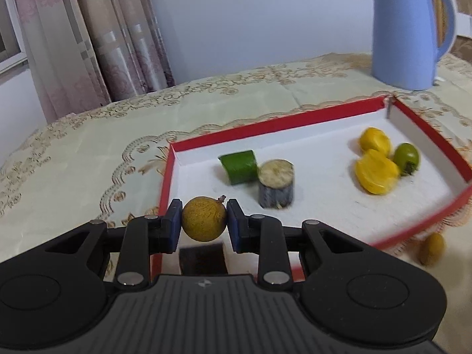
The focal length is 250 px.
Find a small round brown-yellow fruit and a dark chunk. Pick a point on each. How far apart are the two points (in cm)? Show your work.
Small round brown-yellow fruit: pixel (203, 217), depth ≈ 13.0 cm
Dark chunk: pixel (201, 259), depth ≈ 16.2 cm
Offset across the image ≈ 4.1 cm
Depth offset = 16.2 - 13.0 = 3.2 cm
Total distance = √(offset across the image² + depth offset²) = √(4.1² + 3.2²) = 5.2 cm
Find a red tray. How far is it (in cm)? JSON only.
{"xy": [273, 121], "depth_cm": 29.7}
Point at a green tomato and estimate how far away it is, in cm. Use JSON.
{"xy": [406, 157], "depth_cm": 19.0}
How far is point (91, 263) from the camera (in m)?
0.069
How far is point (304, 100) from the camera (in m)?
0.389
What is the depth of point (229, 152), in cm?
30.9
